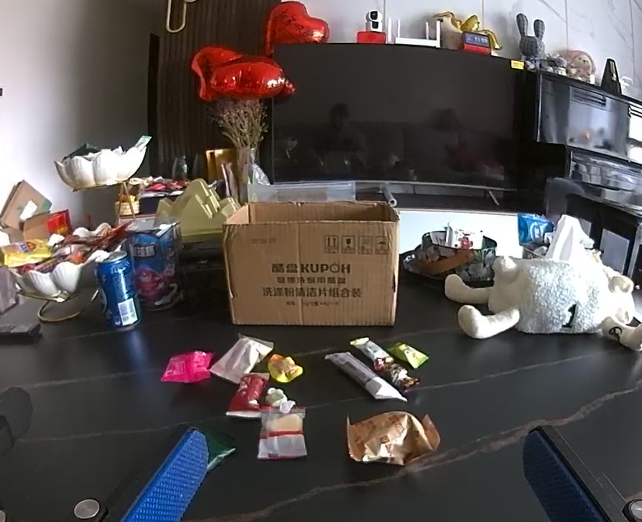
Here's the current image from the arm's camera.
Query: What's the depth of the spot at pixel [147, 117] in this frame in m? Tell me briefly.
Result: 3.60 meters.
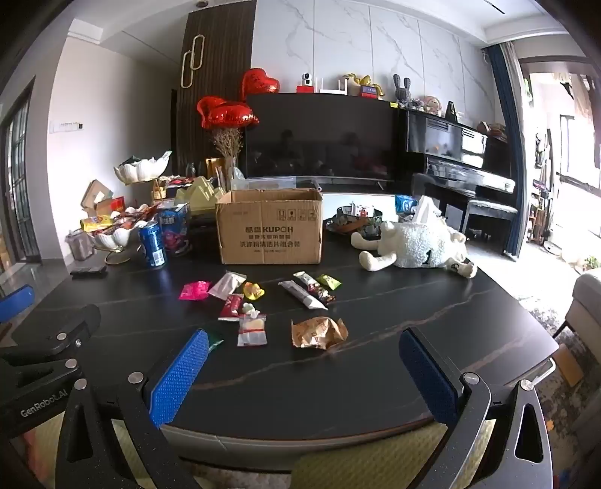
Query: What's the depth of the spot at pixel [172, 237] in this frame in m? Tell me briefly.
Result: 0.55 meters.
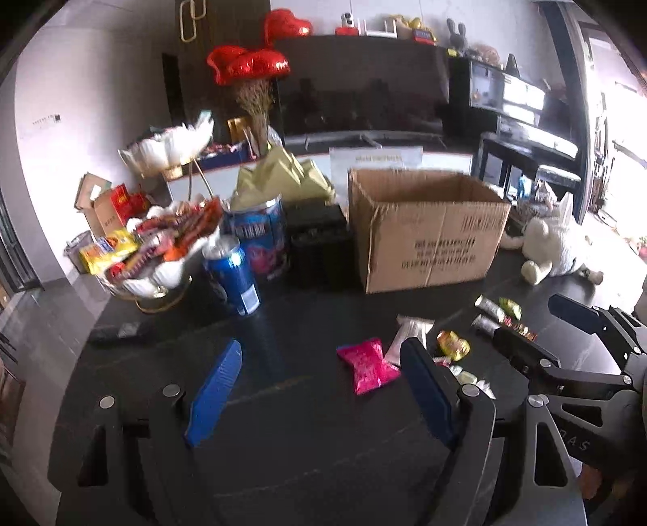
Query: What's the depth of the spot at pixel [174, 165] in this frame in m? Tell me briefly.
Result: 0.36 meters.
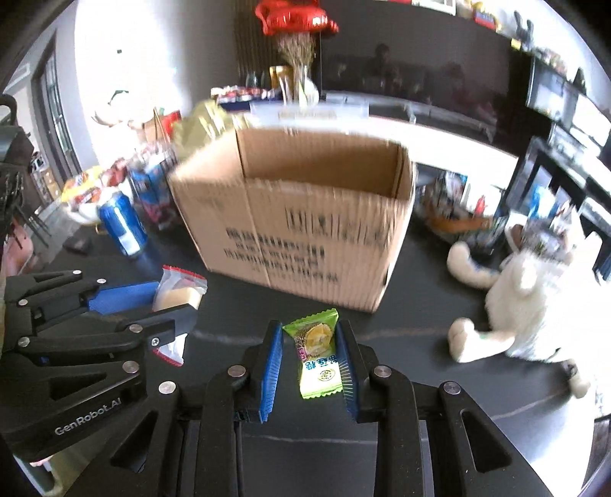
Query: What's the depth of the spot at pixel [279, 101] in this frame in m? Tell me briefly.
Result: 1.17 meters.
